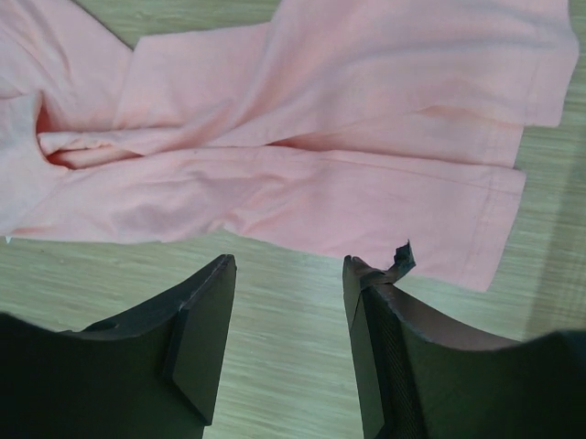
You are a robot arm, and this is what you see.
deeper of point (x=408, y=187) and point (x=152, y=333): Point (x=408, y=187).
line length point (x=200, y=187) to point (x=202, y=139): 4.5 centimetres.
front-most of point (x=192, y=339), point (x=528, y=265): Point (x=192, y=339).
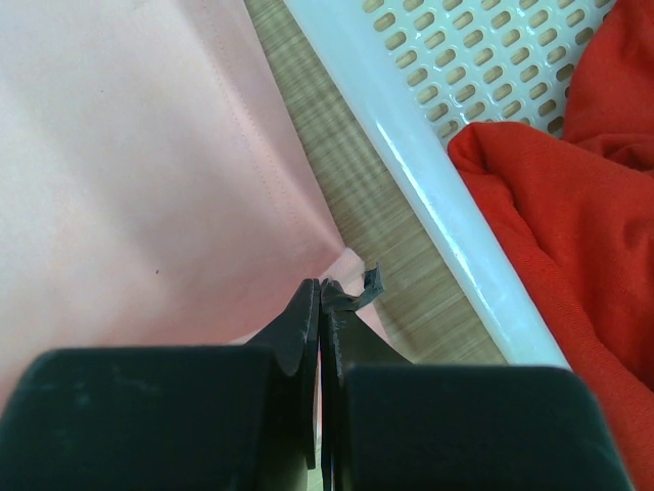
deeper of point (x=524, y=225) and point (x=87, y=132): Point (x=87, y=132).
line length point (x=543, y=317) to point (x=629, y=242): 3.4 centimetres.
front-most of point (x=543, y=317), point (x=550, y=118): Point (x=543, y=317).
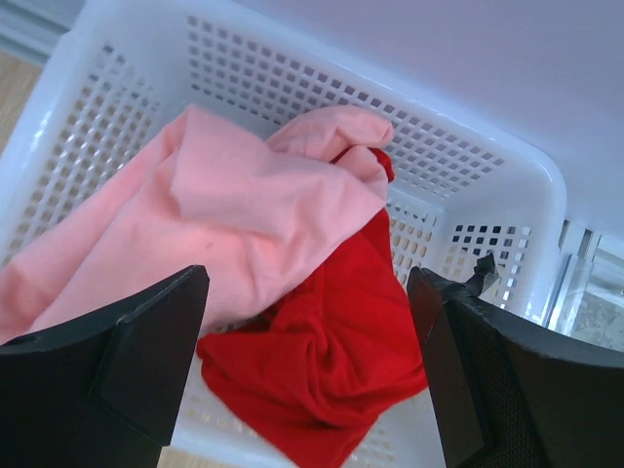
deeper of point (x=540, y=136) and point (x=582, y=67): Point (x=540, y=136).
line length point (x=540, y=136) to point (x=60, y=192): 32.2 centimetres.
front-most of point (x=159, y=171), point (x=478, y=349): Point (x=478, y=349).
